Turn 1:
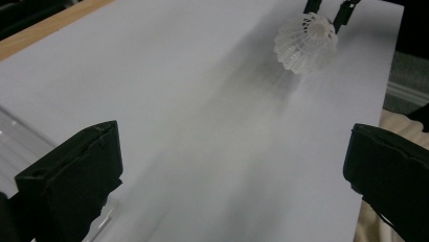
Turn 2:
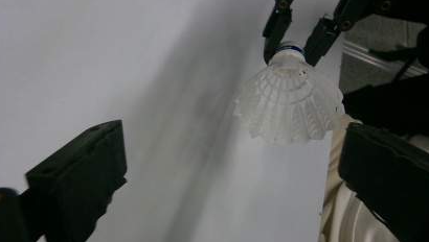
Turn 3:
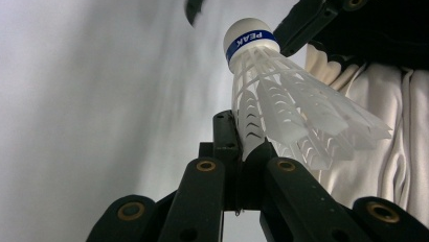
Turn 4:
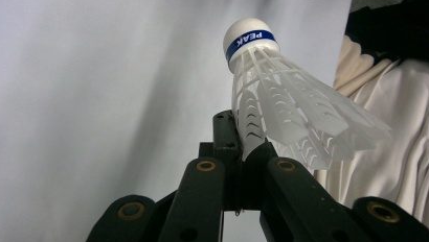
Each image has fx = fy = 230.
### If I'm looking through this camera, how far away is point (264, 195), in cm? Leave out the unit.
8.1

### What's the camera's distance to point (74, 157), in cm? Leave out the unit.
17.4

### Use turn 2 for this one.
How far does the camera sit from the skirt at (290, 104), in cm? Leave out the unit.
16.1

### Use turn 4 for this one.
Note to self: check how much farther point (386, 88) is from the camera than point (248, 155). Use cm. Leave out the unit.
22.1

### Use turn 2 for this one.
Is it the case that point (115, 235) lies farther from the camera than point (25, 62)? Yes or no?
No.

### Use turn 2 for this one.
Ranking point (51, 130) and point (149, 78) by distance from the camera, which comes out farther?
point (149, 78)

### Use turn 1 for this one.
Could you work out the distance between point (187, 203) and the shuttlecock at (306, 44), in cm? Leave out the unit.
21.6

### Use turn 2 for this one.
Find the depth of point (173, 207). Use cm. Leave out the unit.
21.3

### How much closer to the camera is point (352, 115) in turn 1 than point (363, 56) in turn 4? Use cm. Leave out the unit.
6.3

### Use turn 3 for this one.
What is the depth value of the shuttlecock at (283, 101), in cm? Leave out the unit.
8.5

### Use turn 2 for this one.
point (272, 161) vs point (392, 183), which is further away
point (272, 161)

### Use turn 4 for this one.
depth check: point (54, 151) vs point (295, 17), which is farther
point (295, 17)

